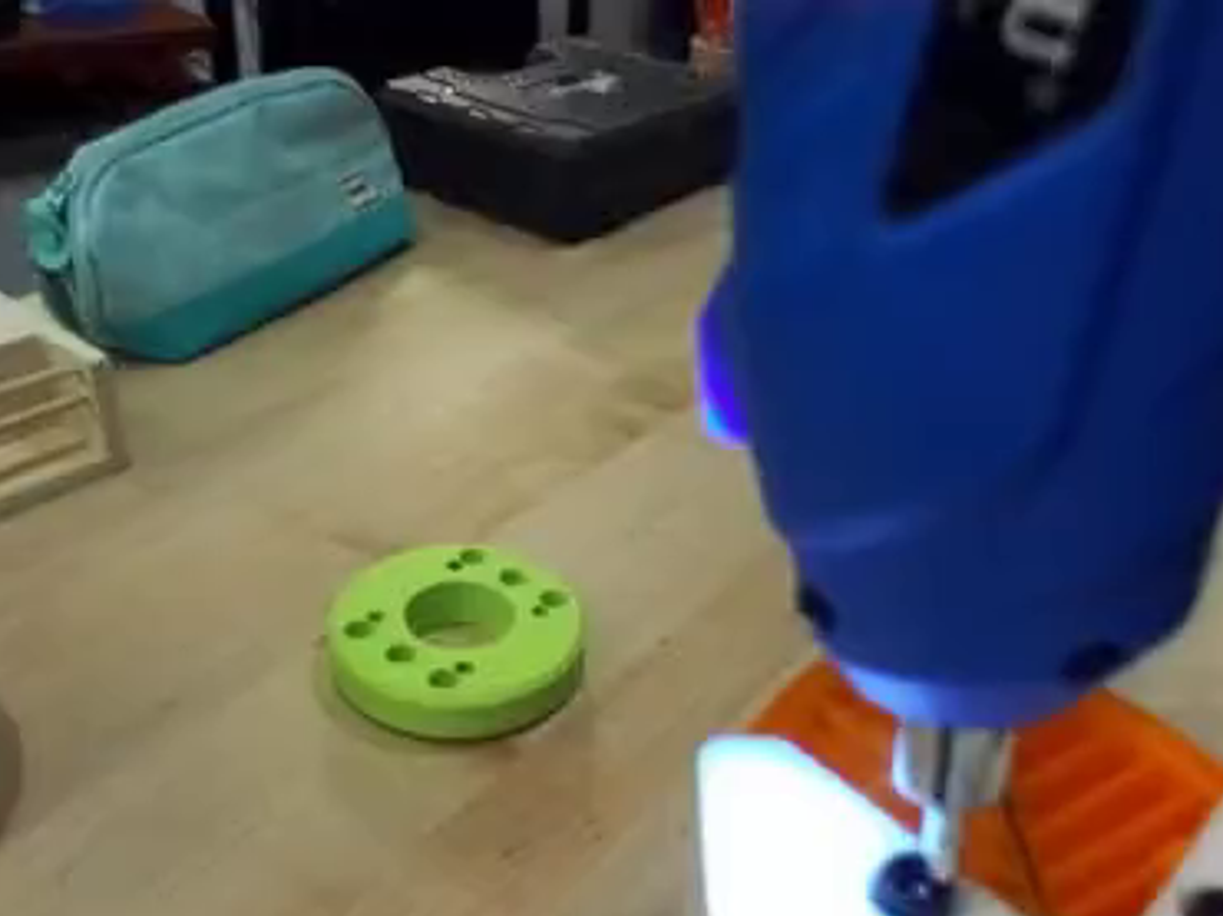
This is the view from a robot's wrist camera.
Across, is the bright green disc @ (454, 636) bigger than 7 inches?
no
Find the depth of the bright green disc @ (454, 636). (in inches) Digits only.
17.1
